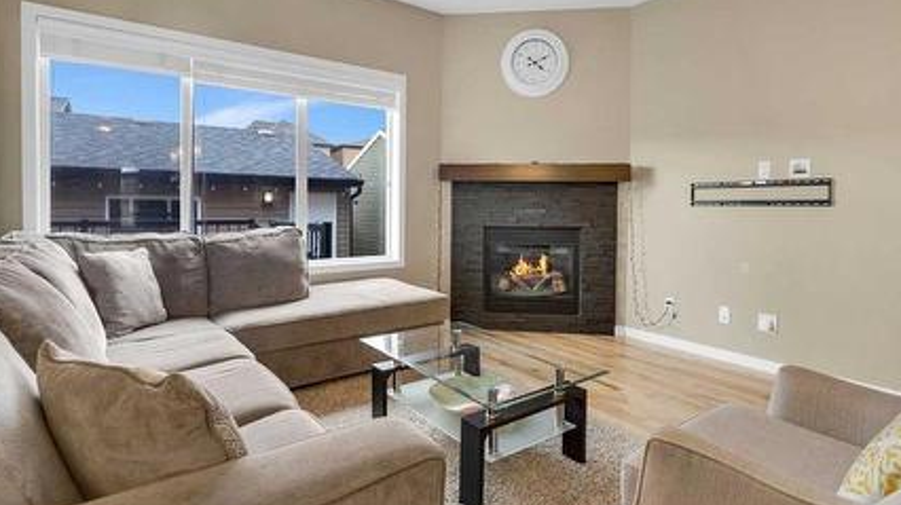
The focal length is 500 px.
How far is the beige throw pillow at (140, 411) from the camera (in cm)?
85.8
